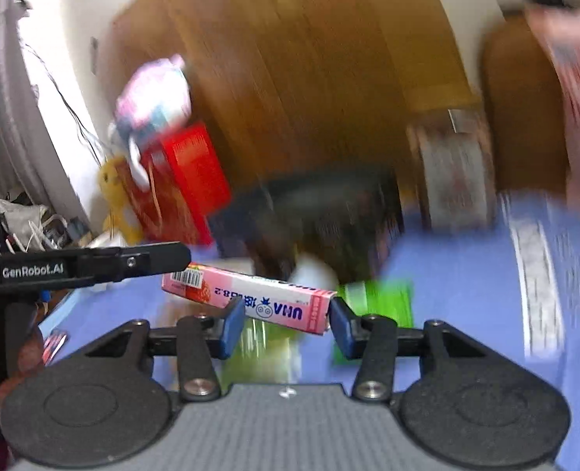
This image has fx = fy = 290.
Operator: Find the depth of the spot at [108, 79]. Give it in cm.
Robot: about 54.9 centimeters
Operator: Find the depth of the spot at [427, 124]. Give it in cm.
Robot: about 22.2 centimeters
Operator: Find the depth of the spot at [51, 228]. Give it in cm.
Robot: about 67.0 centimeters
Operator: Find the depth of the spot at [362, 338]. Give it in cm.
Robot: about 9.0 centimeters
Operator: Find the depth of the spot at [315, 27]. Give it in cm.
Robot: about 29.4 centimeters
